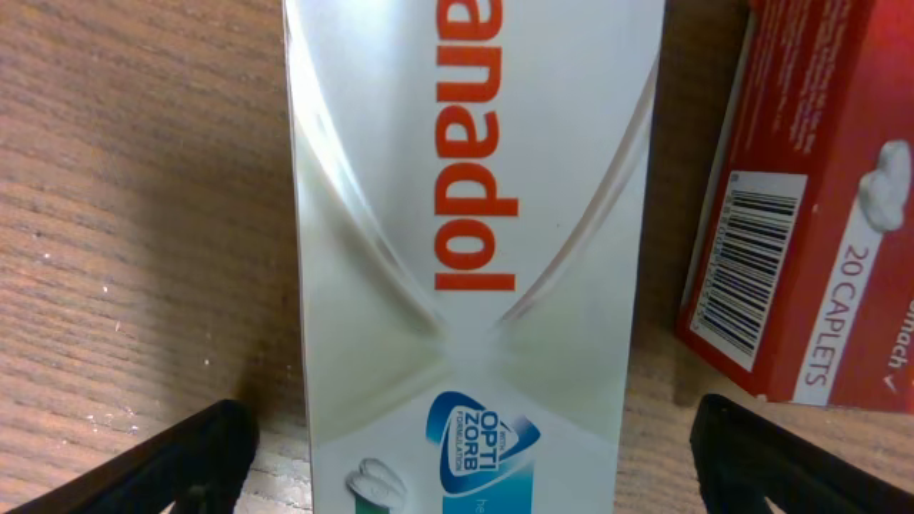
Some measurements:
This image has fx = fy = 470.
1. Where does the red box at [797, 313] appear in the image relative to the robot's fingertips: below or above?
above
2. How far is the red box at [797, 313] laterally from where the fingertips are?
2.0 in right
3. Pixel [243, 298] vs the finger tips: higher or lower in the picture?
higher
